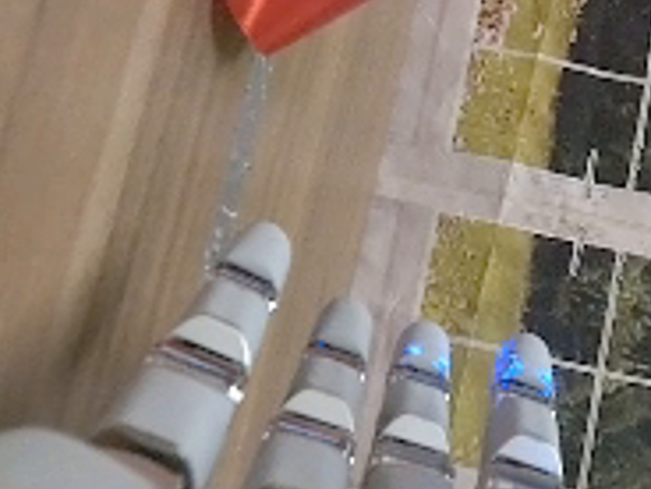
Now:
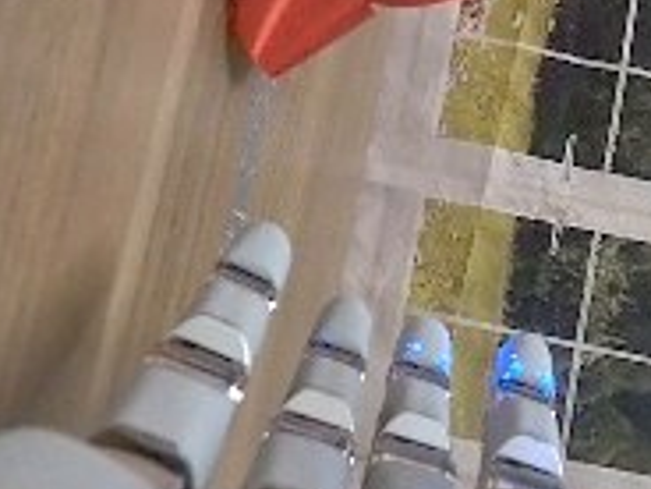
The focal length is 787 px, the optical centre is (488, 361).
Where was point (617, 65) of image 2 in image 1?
[642, 79]
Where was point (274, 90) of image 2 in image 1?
[270, 77]
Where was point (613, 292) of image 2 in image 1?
[637, 315]
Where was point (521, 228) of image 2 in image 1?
[540, 246]
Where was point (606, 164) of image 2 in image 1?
[631, 181]
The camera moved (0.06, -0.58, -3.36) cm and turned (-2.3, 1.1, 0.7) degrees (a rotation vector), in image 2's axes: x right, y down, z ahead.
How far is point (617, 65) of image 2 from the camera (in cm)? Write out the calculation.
Match in image 1: (642, 79)
Lens distortion: small, but non-square pixels can throw off triangulation
Depth by eye ≈ 58.3 cm
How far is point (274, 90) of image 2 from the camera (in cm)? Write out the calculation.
Match in image 1: (270, 77)
Lens distortion: small, but non-square pixels can throw off triangulation
Depth by eye ≈ 31.4 cm
